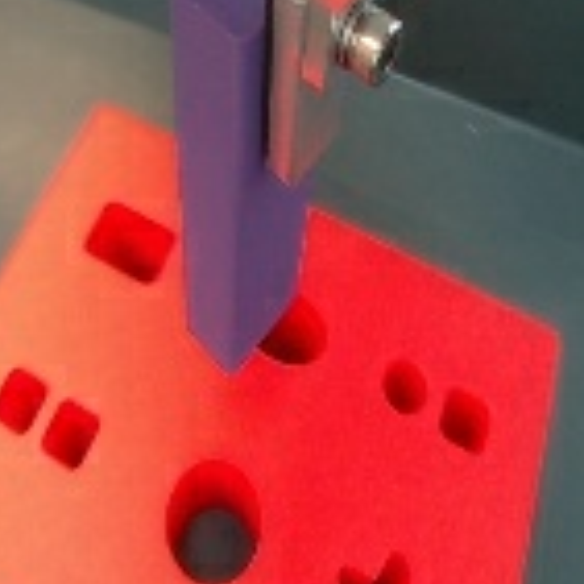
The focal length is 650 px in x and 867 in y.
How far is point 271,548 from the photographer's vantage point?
0.798 ft

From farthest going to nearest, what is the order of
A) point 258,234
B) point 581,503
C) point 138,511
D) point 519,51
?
point 519,51 > point 581,503 > point 138,511 > point 258,234

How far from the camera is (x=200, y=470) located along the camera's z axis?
0.257 m

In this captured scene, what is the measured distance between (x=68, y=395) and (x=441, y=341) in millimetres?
156

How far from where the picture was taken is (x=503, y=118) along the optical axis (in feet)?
1.309

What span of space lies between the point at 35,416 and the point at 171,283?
0.246ft

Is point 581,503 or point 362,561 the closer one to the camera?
point 362,561

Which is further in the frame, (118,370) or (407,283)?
(407,283)

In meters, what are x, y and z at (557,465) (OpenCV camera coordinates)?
(0.123, 0.060, 0.320)

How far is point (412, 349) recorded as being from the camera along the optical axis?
27.9cm

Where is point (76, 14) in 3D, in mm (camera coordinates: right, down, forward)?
(-141, -136, 402)

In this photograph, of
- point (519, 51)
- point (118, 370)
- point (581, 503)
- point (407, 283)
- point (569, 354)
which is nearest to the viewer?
point (118, 370)

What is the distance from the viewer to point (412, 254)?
0.357 meters

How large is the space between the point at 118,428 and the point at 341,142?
0.193 meters

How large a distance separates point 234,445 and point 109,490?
1.94 inches

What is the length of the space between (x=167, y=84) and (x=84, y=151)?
0.098 metres

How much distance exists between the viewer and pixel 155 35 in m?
0.401

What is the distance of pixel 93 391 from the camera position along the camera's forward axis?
0.258 meters

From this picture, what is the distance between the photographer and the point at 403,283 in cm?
29.1

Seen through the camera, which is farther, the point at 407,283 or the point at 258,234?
the point at 407,283

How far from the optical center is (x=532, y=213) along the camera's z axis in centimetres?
37.5

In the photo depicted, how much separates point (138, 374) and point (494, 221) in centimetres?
21.2

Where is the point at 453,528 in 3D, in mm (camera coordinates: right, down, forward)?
(59, 66, 253)
